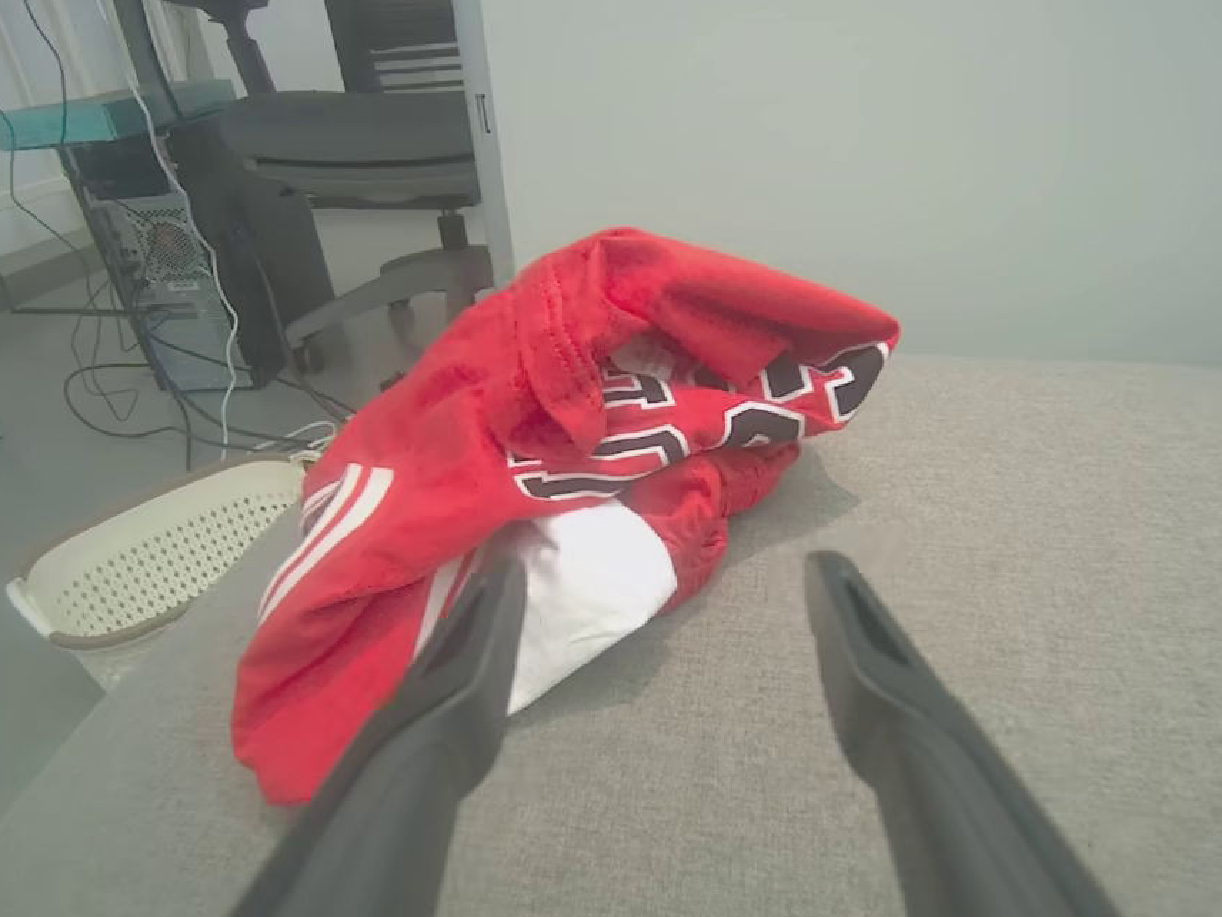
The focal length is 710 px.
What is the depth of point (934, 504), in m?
0.316
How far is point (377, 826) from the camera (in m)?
0.069
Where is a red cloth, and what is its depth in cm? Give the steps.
Pixel: (628, 426)
Edge pixels: (253, 768), (767, 269)
Apparent span = sqrt((767 - 253)**2 + (768 - 269)**2) = 716 px
Real span ~ 22.1 cm
Depth = focal length * real span / apparent span = 710 * 22.1 / 716 = 21.9 cm
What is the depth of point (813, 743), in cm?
22.3
